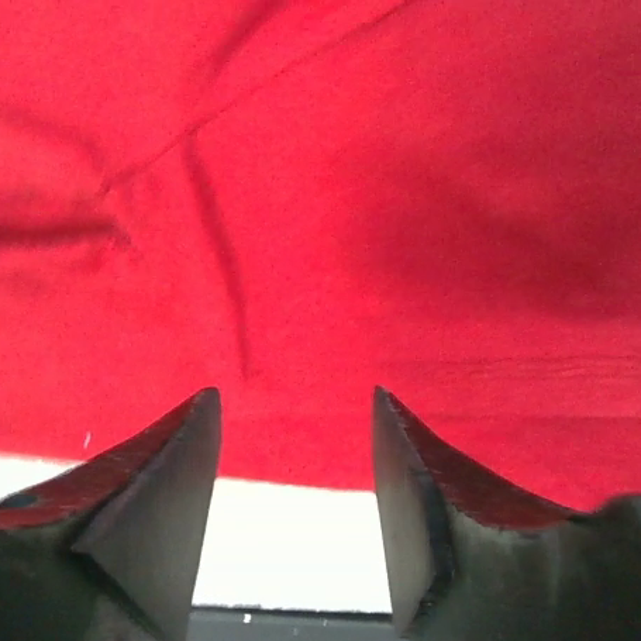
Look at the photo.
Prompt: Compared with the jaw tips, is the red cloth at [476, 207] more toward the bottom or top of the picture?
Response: top

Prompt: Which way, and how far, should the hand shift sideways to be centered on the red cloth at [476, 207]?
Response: 5.8 cm to the right

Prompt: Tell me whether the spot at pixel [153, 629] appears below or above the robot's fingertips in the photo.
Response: below

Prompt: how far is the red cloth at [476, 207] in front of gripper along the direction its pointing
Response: 6.8 cm

